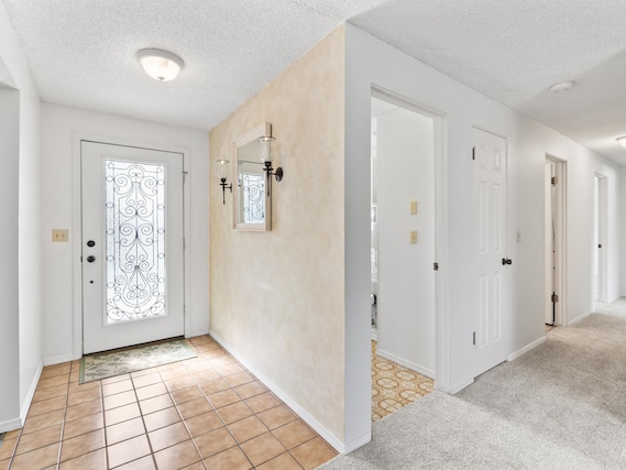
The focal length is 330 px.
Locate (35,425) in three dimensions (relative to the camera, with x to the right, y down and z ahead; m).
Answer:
(-1.76, 1.20, 2.04)

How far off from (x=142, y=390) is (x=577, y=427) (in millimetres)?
2999

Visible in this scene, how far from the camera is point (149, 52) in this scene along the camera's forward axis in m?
2.05

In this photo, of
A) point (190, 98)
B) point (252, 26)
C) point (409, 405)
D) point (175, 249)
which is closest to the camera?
point (252, 26)

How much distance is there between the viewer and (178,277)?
11.9 feet

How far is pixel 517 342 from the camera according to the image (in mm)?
3155

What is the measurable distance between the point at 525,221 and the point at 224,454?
320 cm

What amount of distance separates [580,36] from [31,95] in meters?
3.71

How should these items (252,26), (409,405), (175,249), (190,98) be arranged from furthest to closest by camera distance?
(175,249)
(190,98)
(409,405)
(252,26)

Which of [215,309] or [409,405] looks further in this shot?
[215,309]

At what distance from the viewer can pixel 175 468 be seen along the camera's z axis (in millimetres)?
1692

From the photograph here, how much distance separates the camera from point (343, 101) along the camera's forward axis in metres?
1.80

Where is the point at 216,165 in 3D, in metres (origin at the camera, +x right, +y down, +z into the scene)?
(-1.07, -0.76, 3.58)

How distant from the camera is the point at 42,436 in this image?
1933mm

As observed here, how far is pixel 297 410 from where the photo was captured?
86.4 inches

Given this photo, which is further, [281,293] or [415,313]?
[415,313]

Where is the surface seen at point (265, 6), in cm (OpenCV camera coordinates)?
(-24, -118, 167)

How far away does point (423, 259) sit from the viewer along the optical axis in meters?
2.80

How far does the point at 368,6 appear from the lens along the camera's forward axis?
167cm

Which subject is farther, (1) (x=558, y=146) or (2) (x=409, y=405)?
(1) (x=558, y=146)

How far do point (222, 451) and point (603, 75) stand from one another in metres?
3.61

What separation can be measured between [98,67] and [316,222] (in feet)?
6.32

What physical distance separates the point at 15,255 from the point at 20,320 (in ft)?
1.38
